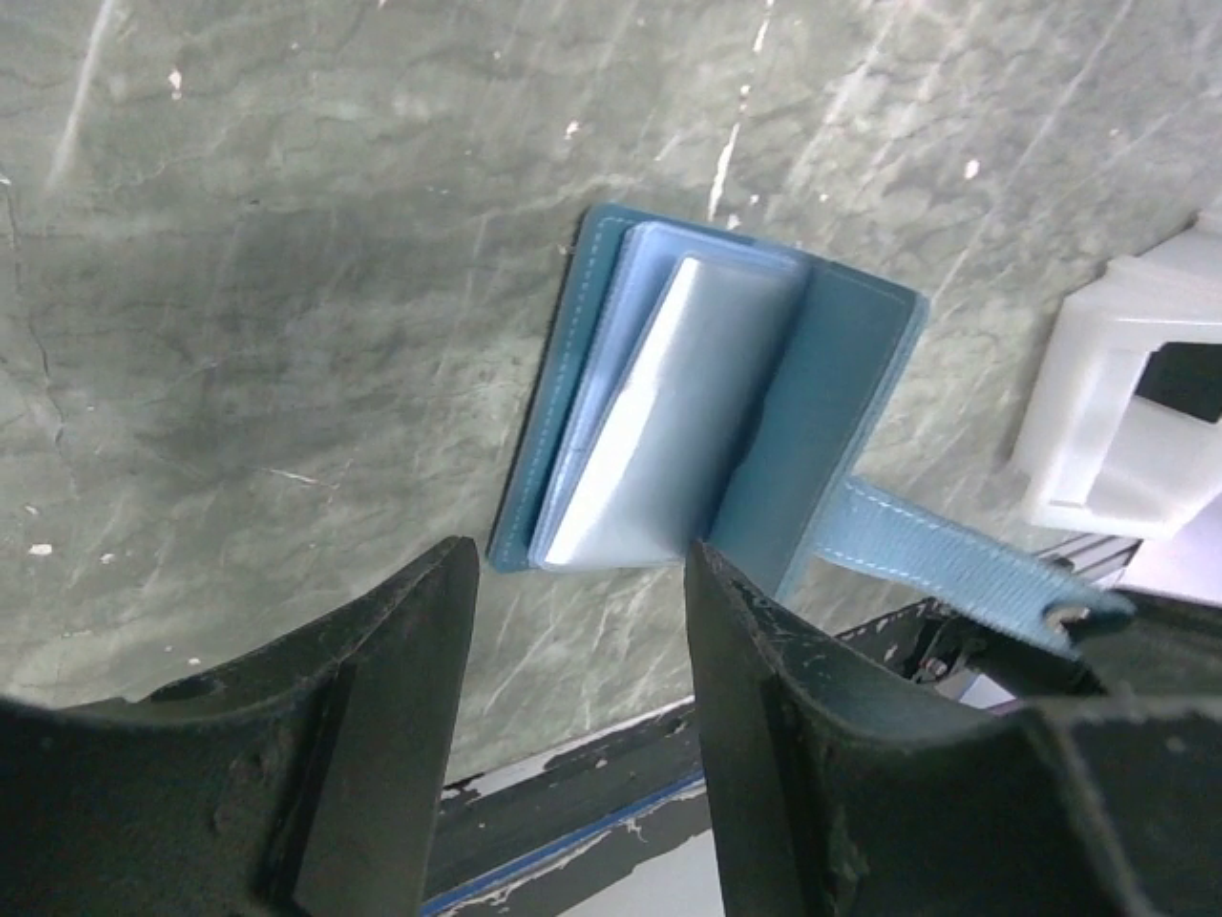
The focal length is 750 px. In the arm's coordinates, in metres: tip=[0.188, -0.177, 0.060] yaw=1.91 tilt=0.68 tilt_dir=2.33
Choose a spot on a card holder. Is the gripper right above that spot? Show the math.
Card holder: pixel (831, 402)
Spot straight below the gripper: (479, 432)
Error right in the image ≈ 0.079 m
Error up in the image ≈ 0.002 m
Image right, in the arm's axes = (cos(yaw), sin(yaw)) = (cos(1.91), sin(1.91)) = (-0.333, 0.943)
Image up, in the arm's axes = (-sin(yaw), cos(yaw)) = (-0.943, -0.333)
Move = error right * image right + error up * image up = 0.079 * (-0.333, 0.943) + 0.002 * (-0.943, -0.333) = (-0.028, 0.074) m
Target = tip + move = (0.188, -0.177) + (-0.028, 0.074) = (0.160, -0.103) m
Distance to move = sqrt((-0.028)^2 + 0.074^2) = 0.079 m
Lined up (within 0.02 m)? 0.079 >= 0.02, so no
